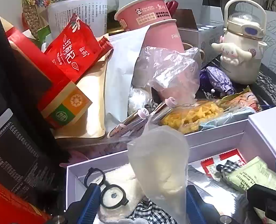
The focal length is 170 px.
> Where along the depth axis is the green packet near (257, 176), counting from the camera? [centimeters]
~12.1 centimeters
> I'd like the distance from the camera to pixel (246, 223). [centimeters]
~9.4 centimeters
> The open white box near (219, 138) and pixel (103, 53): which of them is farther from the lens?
pixel (103, 53)
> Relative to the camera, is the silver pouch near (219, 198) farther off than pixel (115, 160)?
no
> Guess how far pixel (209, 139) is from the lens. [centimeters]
~17.5 centimeters
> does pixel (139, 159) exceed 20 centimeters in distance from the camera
no
